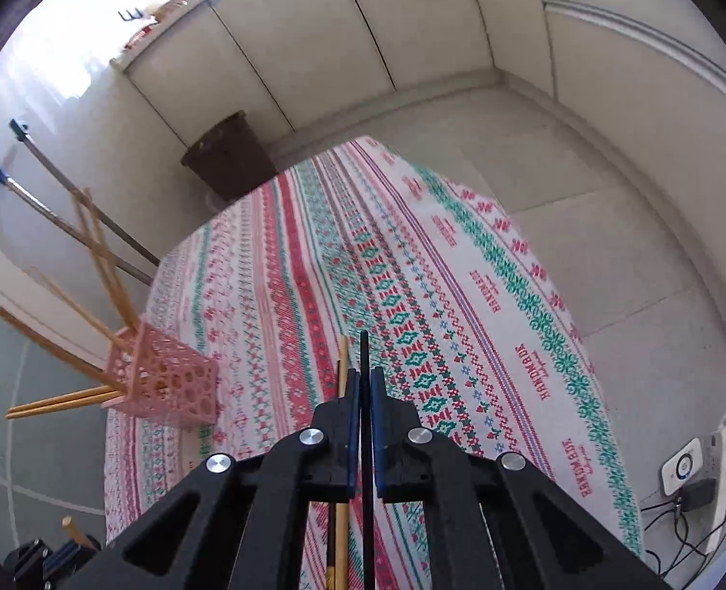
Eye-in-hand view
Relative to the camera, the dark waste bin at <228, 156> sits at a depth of 75.9 cm.
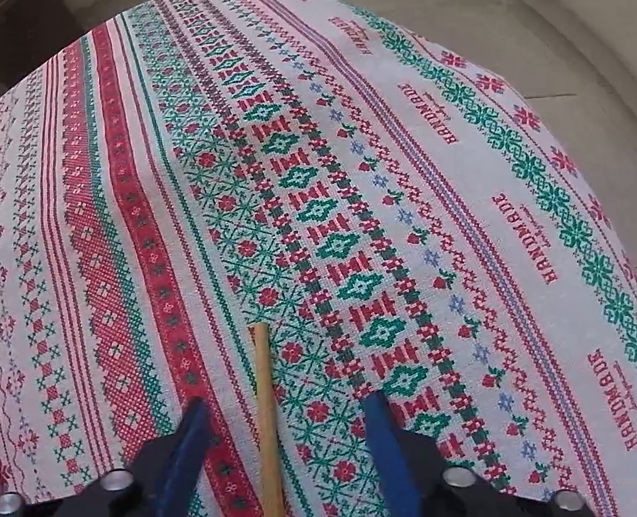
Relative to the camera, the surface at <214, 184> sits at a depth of 15.6 cm.
